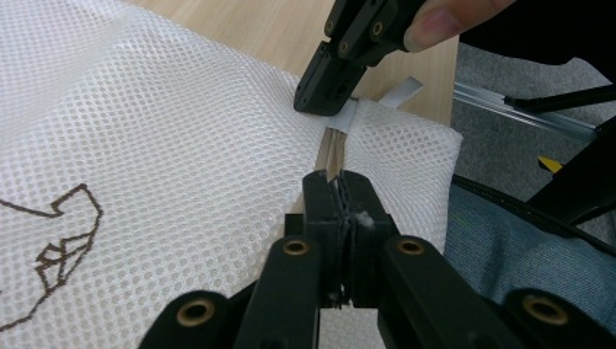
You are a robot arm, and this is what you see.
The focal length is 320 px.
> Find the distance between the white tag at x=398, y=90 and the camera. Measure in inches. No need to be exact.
Close to 8 inches.
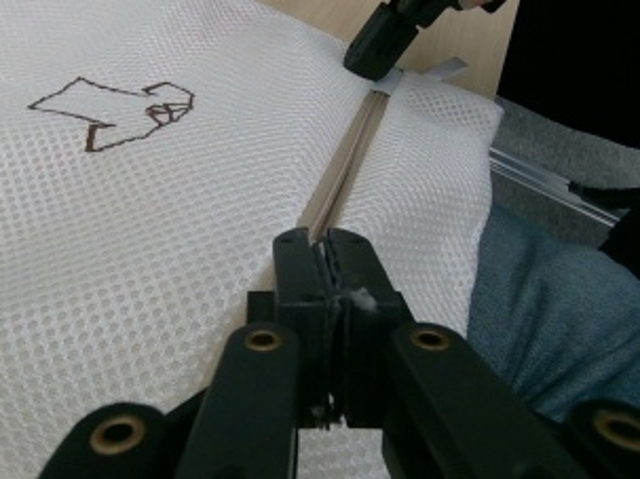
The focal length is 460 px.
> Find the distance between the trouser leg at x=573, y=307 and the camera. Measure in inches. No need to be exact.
Close to 11 inches.
